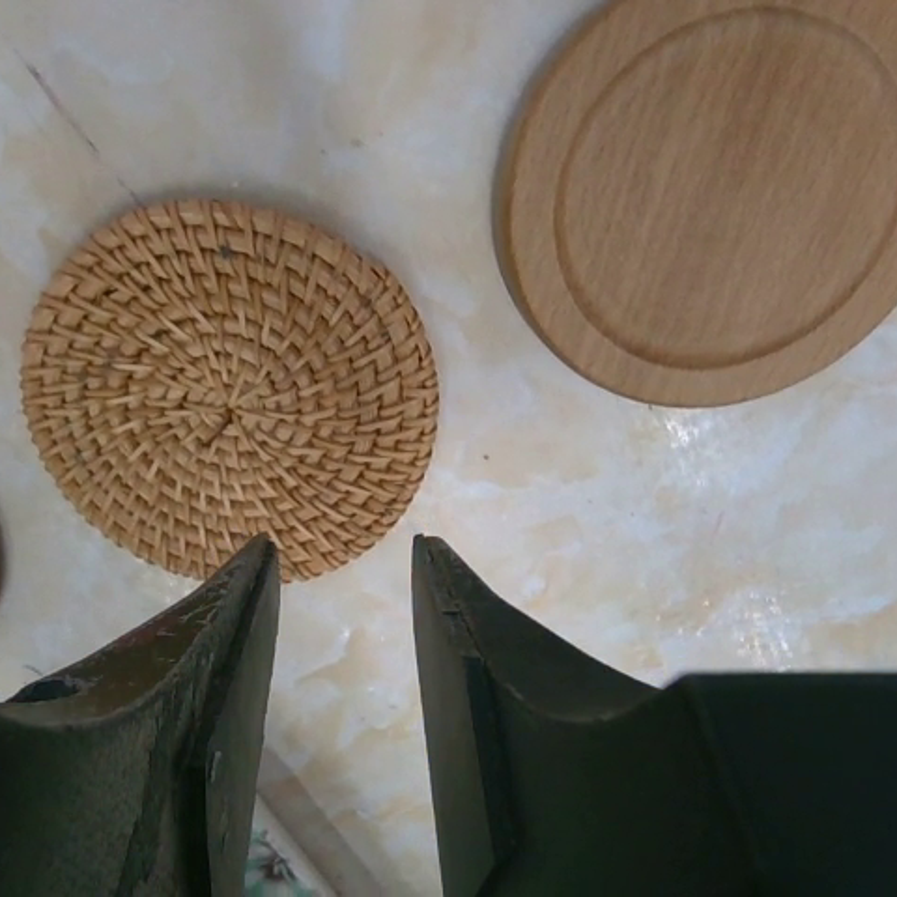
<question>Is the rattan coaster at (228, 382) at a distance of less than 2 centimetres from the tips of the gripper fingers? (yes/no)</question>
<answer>No</answer>
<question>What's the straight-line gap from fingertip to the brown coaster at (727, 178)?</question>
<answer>Roughly 10.9 centimetres.</answer>
